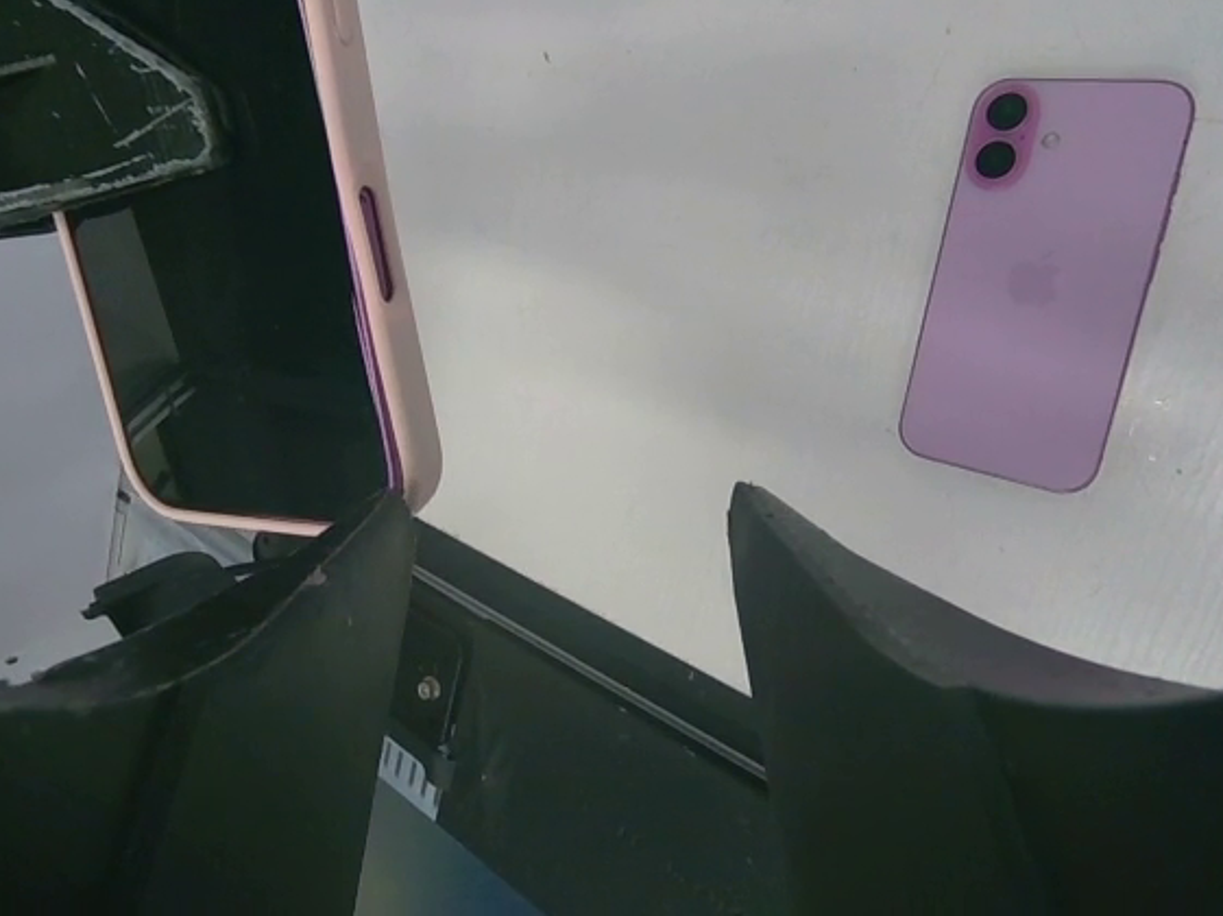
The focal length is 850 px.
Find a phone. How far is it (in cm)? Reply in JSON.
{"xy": [1071, 162], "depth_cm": 30.6}
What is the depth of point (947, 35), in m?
0.332
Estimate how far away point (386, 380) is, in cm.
14.3
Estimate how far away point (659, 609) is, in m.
0.411
